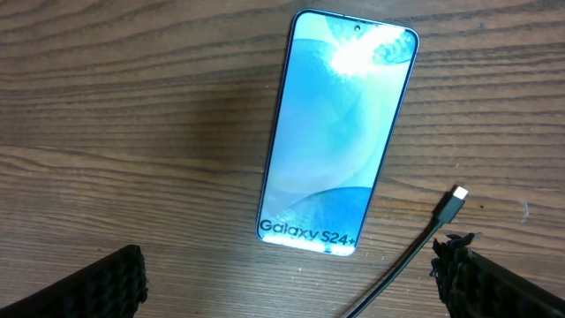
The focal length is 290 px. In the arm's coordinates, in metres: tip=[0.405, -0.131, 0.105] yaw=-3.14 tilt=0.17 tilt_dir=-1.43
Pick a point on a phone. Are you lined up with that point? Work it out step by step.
Phone: at (351, 53)
Going straight down, the gripper lands at: (285, 166)
Offset right in the image ≈ 0.039 m
Offset up in the image ≈ 0.072 m
Image right, in the arm's axes = (cos(yaw), sin(yaw)) = (cos(-3.14), sin(-3.14)) = (-1.000, -0.002)
Image up, in the arm's axes = (-sin(yaw), cos(yaw)) = (0.002, -1.000)
Move = offset right * image right + offset up * image up = 0.039 * (-1.000, -0.002) + 0.072 * (0.002, -1.000) = (-0.039, -0.072) m
Target = tip + move = (0.405, -0.131) + (-0.039, -0.072) = (0.366, -0.203) m
Length of the move = sqrt((-0.039)^2 + (-0.072)^2) = 0.082 m
Lined up (within 0.02 m)? 0.082 >= 0.02, so no
